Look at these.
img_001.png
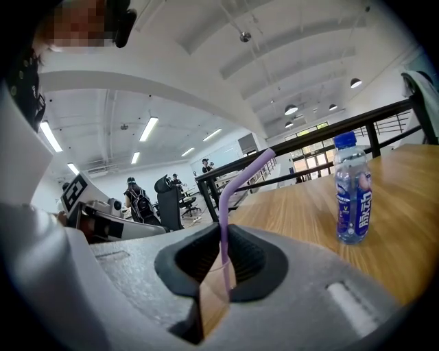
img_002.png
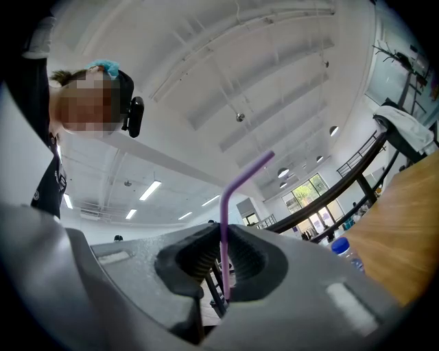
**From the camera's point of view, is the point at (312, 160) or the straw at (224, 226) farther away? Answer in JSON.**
{"estimate": "point at (312, 160)"}

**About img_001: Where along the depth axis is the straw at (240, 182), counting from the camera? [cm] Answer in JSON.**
{"estimate_cm": 10.0}

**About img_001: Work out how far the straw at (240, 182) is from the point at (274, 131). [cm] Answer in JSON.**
{"estimate_cm": 715.3}

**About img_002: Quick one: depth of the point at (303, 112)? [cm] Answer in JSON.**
{"estimate_cm": 330.2}

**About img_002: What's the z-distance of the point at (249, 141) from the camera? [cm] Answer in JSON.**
{"estimate_cm": 384.2}

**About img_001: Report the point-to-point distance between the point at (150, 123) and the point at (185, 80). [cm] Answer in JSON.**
{"estimate_cm": 167.7}

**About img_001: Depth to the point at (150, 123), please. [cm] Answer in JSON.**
{"estimate_cm": 224.6}

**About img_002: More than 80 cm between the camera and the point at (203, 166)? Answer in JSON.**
{"estimate": true}

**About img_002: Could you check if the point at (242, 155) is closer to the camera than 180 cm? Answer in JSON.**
{"estimate": false}

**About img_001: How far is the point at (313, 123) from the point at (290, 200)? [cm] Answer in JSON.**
{"estimate_cm": 716.2}

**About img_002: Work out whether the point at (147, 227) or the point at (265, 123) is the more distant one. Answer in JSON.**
{"estimate": "point at (147, 227)"}

